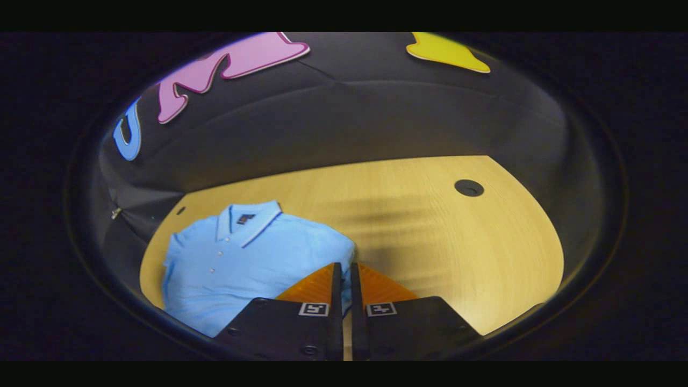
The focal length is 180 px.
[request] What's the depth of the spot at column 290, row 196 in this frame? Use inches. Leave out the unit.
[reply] 14.1
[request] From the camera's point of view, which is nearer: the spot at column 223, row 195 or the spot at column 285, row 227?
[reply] spot at column 285, row 227
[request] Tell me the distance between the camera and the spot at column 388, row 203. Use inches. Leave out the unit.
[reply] 11.2
